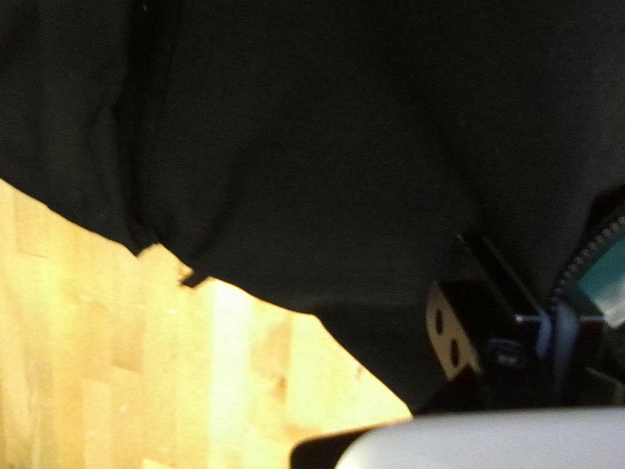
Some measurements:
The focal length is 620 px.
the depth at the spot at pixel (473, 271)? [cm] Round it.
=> Approximately 15 centimetres
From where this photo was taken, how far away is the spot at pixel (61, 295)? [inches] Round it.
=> Approximately 18 inches
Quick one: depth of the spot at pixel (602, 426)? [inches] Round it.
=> Approximately 3 inches
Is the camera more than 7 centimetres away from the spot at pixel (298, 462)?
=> Yes
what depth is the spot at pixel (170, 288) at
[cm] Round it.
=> Approximately 43 centimetres
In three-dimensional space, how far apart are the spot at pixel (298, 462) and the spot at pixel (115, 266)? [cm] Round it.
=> Approximately 36 centimetres
